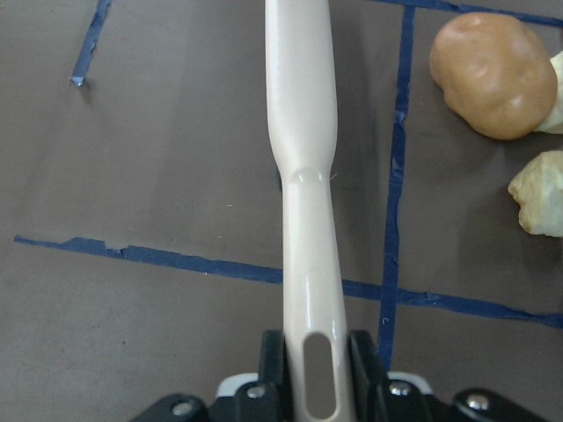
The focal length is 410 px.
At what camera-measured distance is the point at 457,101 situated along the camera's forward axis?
0.278m

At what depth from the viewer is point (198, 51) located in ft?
1.032

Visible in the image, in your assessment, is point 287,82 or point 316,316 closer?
point 316,316

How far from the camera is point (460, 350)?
0.258 m

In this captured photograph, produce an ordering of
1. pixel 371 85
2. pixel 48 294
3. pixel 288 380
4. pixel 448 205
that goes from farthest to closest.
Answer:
pixel 371 85 → pixel 448 205 → pixel 48 294 → pixel 288 380

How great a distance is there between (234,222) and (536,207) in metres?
0.192

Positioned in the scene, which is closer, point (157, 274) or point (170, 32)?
point (157, 274)

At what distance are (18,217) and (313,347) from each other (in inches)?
9.18

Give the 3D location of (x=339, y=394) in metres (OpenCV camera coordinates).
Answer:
(0.019, 0.063, 0.141)

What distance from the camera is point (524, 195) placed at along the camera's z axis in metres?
0.265

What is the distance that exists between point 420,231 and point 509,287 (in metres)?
0.068

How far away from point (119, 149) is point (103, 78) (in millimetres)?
61

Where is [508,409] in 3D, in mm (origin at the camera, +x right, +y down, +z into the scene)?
(56, 49, 100)

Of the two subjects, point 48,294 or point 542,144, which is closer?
point 48,294

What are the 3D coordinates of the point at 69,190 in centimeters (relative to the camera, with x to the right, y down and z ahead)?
(-14.8, -1.5, 28.1)

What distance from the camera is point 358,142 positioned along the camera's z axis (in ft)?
0.973

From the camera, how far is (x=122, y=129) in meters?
0.295

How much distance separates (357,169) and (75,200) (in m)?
0.197

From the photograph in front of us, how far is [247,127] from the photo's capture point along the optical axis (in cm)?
29.8

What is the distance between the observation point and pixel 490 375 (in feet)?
0.835

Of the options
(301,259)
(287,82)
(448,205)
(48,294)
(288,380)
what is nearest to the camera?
(288,380)

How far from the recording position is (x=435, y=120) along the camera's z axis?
11.94 inches

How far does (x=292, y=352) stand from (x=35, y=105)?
0.890ft
